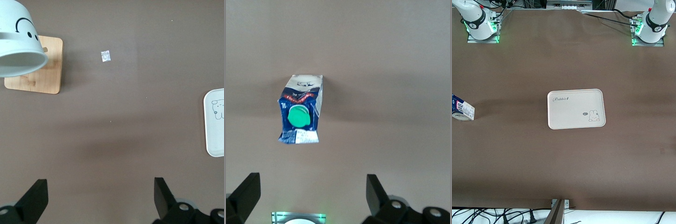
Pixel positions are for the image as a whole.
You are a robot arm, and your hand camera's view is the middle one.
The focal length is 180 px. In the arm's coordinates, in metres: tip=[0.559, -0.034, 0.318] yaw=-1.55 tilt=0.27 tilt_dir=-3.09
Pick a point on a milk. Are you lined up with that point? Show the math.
Milk: pixel (301, 116)
Where the gripper would land: (318, 117)
Offset right in the image ≈ -0.026 m
Offset up in the image ≈ 0.010 m
Image right, in the arm's axes = (cos(yaw), sin(yaw)) = (cos(-1.55), sin(-1.55)) = (0.021, -1.000)
Image up, in the arm's axes = (-sin(yaw), cos(yaw)) = (1.000, 0.021)
Move = offset right × image right + offset up × image up = -0.026 × (0.021, -1.000) + 0.010 × (1.000, 0.021) = (0.009, 0.026) m
Goal = tip + move = (0.559, -0.034) + (0.009, 0.026) = (0.568, -0.008) m
Length of the move = √(0.009² + 0.026²) = 0.028 m
Lined up (within 0.02 m)? 0.028 ≥ 0.02, so no
